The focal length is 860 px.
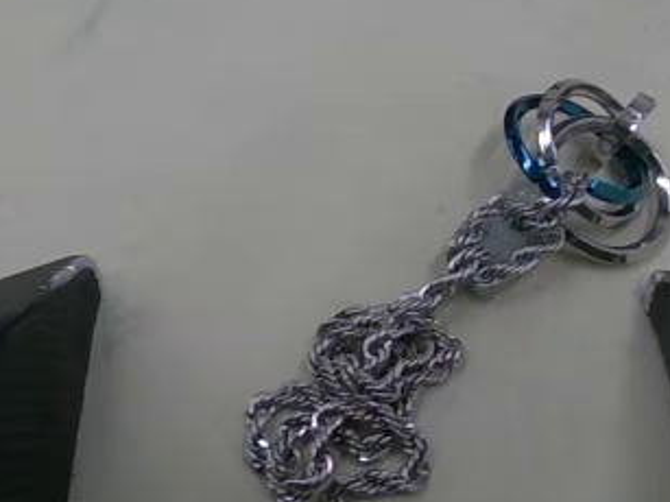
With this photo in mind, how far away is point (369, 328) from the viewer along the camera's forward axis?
0.329ft

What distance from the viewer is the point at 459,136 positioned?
0.397ft

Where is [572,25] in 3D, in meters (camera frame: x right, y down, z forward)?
(0.038, -0.036, 0.136)

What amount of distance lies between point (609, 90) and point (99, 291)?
79 millimetres

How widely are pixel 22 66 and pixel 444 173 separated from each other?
64 millimetres

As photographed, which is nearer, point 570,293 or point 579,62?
point 570,293

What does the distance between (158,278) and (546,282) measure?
4.9 centimetres

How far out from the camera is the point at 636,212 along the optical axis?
11.4 centimetres

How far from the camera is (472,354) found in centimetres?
10.4

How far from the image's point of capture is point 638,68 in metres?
0.130

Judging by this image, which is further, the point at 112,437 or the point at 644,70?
the point at 644,70

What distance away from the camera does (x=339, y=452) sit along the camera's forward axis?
0.095 meters

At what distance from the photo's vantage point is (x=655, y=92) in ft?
0.419

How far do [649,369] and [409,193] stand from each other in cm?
3.7

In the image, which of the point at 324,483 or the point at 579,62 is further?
the point at 579,62

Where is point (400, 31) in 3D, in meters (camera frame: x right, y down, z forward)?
(0.010, -0.035, 0.135)

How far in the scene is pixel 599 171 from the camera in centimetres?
11.5
